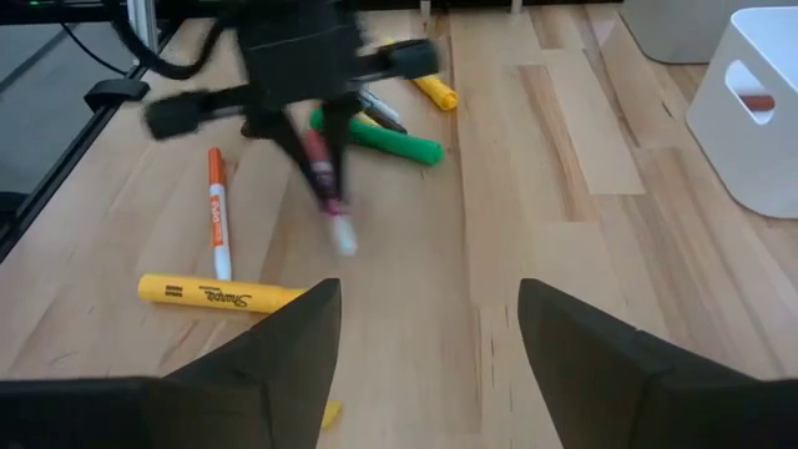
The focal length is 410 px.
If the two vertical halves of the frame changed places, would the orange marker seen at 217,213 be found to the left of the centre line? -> no
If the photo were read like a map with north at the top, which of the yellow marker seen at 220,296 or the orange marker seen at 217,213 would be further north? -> the orange marker
